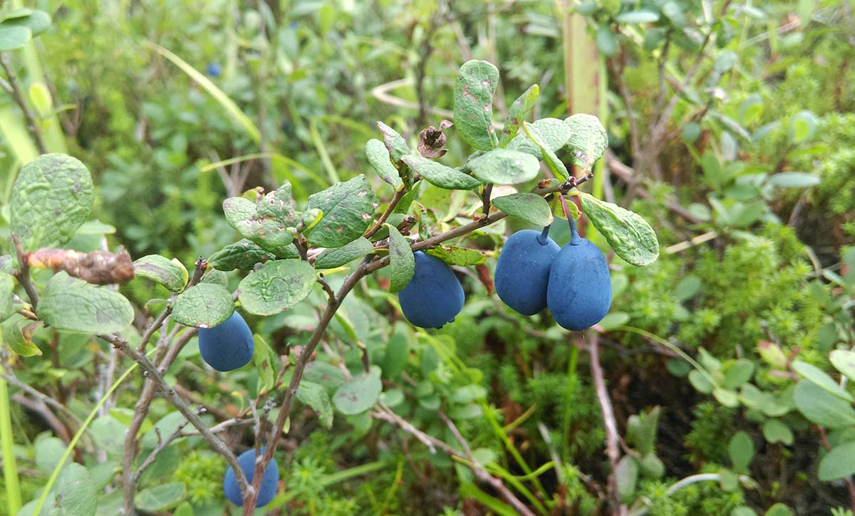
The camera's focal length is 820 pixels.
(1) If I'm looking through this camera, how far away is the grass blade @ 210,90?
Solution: Approx. 29.6 cm.
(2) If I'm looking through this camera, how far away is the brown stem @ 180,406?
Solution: Approx. 13.2 cm.
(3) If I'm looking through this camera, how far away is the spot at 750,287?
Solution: Approx. 23.0 cm.
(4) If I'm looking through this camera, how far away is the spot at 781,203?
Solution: Approx. 27.6 cm.
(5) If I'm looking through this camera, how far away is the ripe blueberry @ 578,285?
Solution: Approx. 12.0 cm.
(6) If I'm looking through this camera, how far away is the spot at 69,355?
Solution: Approx. 19.2 cm.
